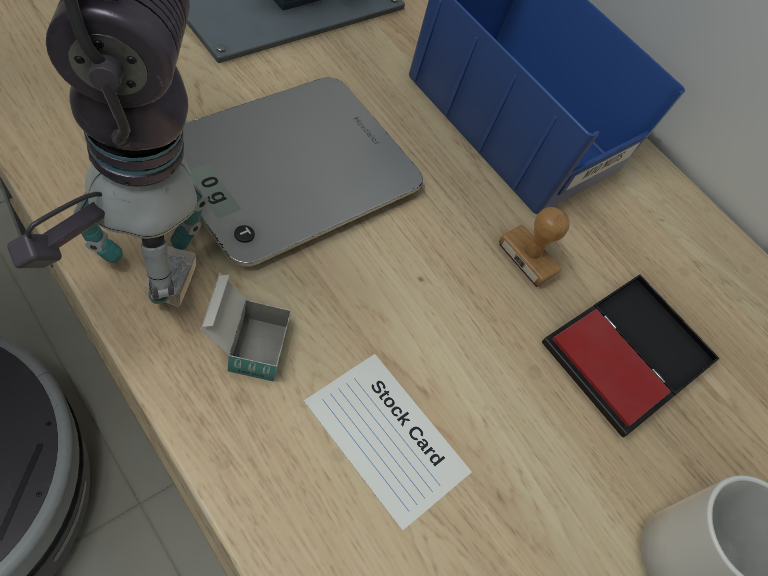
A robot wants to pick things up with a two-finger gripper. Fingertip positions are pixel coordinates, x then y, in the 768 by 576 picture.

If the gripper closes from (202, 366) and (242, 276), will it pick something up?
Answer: Yes

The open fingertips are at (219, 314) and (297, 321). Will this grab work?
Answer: No

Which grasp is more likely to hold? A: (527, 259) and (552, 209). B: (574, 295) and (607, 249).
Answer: A

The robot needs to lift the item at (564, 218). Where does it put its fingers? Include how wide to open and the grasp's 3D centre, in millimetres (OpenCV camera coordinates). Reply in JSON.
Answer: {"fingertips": [[517, 213], [572, 255]], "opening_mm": 64, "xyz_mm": [152, -50, 644]}

